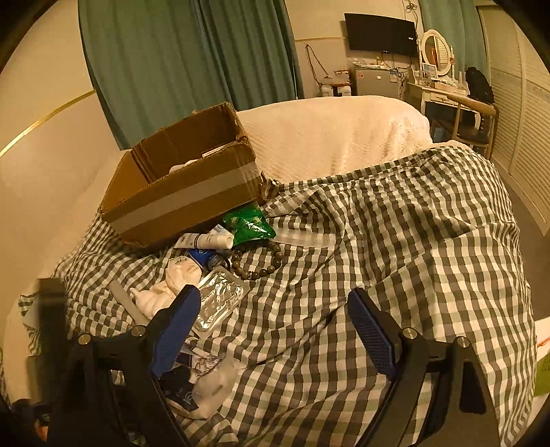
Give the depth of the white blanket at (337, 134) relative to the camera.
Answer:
473 millimetres
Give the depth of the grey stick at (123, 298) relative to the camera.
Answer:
250 millimetres
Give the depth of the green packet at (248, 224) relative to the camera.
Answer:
335 millimetres
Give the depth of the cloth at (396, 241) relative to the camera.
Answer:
237 millimetres
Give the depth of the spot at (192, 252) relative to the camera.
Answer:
329 millimetres
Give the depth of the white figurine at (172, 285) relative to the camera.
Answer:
276 millimetres
